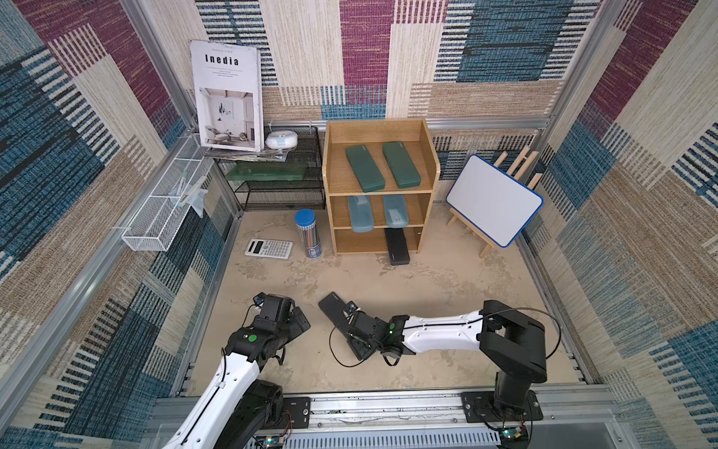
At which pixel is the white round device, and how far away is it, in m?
(278, 139), 0.887 m
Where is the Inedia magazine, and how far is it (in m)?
(229, 77), 0.772 m
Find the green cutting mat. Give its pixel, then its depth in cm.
(247, 171), 100.2 cm
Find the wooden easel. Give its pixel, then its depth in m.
(519, 167), 0.914 m
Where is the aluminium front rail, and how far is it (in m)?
(429, 421), 0.742 m
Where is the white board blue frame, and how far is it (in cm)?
(506, 206), 89.2 cm
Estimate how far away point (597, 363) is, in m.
0.819
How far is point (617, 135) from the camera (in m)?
0.729
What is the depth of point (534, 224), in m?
1.089
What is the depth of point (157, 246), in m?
0.655
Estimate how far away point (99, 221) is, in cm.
61.7
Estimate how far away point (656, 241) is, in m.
0.638
